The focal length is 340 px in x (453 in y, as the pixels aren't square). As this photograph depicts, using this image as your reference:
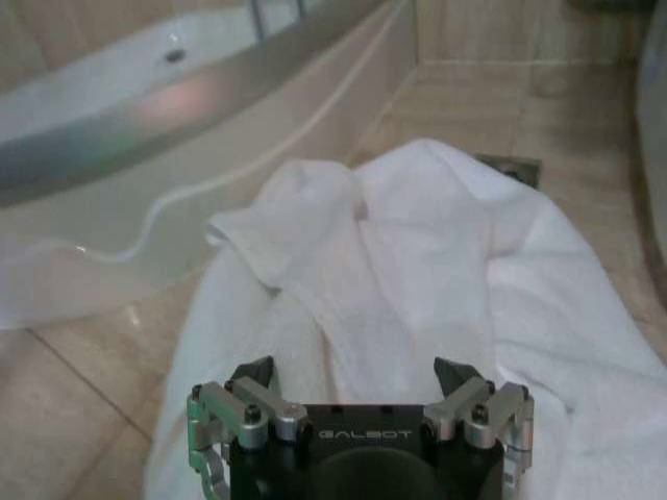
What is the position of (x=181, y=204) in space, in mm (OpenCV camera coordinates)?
(-210, -50, 457)

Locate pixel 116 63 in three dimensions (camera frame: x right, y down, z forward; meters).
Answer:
(-0.606, -0.393, 0.923)

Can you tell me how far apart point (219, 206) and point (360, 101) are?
318 millimetres

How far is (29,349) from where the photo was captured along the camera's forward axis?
0.478 m

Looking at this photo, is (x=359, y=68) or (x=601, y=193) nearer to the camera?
(x=601, y=193)

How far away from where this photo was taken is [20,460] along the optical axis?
1.212ft

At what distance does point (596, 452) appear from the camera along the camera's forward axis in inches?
7.68

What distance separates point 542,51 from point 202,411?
81.8cm

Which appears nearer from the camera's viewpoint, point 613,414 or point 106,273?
point 613,414

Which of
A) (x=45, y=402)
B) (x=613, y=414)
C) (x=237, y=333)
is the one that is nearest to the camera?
(x=613, y=414)

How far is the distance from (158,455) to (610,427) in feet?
0.985

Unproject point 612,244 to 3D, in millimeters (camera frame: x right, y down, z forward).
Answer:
(314, -8, 385)

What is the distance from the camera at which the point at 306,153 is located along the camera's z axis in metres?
0.541

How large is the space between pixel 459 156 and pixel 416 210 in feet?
0.326

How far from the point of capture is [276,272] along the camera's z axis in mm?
299

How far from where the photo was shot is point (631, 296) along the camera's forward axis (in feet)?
1.108

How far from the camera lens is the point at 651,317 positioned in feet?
1.053

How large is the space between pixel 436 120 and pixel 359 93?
0.155 m

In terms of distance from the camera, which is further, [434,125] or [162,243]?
[434,125]

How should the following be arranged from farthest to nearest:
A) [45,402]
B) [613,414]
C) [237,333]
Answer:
[45,402] > [237,333] > [613,414]

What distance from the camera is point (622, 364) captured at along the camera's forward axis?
22.7 centimetres

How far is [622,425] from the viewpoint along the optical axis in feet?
0.665

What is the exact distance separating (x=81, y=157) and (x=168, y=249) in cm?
13.0
